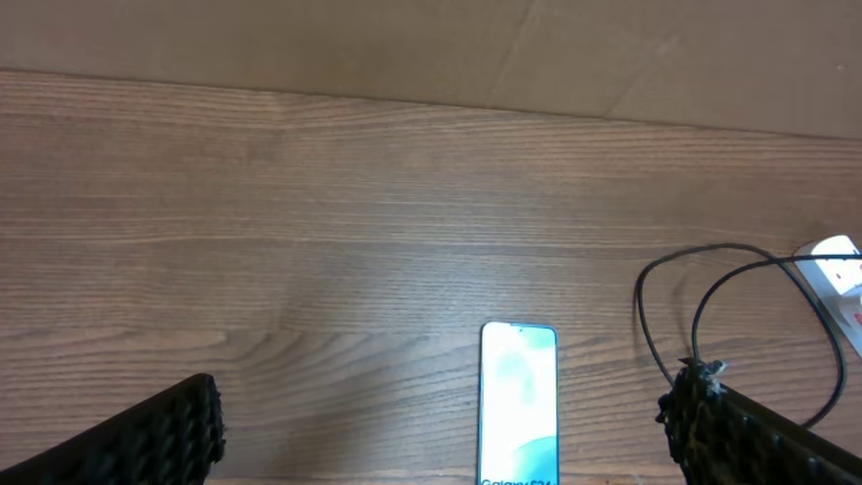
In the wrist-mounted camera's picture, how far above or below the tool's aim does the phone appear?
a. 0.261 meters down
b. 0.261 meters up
a.

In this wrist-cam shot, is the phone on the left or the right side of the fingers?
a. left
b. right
b.

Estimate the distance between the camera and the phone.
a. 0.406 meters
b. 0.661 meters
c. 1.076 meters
a.

